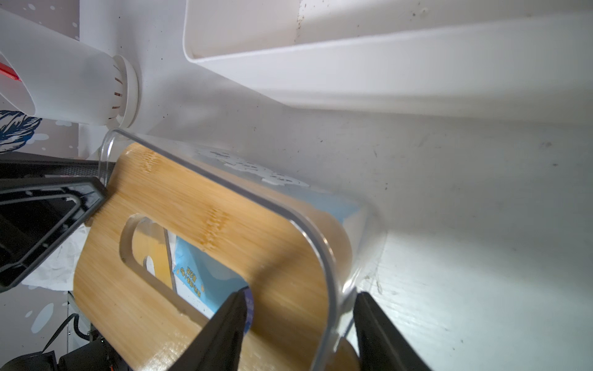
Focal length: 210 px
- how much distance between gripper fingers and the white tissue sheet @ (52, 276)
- around 13.9 inches
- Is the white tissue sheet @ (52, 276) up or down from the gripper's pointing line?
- down
